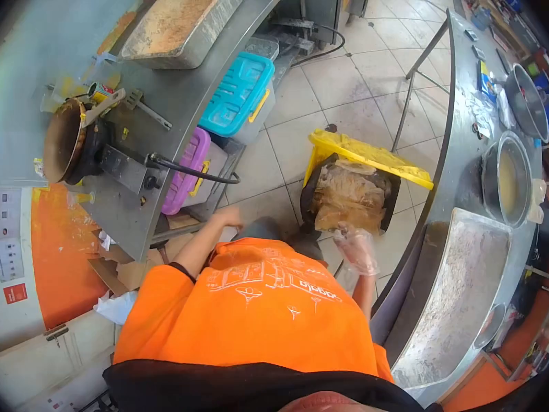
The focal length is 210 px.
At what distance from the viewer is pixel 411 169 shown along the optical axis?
46.7 cm

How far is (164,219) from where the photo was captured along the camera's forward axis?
3.269 ft

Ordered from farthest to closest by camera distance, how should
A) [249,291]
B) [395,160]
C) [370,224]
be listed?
1. [370,224]
2. [395,160]
3. [249,291]

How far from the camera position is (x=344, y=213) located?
77.2cm

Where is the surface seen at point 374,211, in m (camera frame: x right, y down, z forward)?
(0.397, 0.022, 0.770)

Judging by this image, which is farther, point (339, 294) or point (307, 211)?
point (307, 211)

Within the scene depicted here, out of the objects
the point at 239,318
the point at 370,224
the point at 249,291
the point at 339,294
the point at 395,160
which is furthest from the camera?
the point at 370,224

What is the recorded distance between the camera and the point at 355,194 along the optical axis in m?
0.802

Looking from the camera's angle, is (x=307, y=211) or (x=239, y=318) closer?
(x=239, y=318)

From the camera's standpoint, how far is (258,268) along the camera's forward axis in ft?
0.881

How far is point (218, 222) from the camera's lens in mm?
509

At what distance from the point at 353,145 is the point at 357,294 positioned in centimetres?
46.9

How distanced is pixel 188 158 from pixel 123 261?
0.755 metres

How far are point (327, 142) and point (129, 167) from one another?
1.828 feet

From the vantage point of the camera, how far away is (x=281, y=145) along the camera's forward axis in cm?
130.8

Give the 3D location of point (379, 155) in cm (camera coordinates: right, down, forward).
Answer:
(34.6, -16.5, 61.7)

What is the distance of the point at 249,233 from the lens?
675 millimetres

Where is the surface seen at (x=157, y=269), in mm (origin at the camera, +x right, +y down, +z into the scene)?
(-210, 115, 327)

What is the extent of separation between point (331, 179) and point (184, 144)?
22.84 inches

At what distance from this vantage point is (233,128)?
798mm

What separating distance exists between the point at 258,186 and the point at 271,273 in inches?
42.84

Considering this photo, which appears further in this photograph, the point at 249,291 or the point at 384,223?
the point at 384,223

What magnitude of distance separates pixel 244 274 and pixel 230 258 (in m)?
0.131
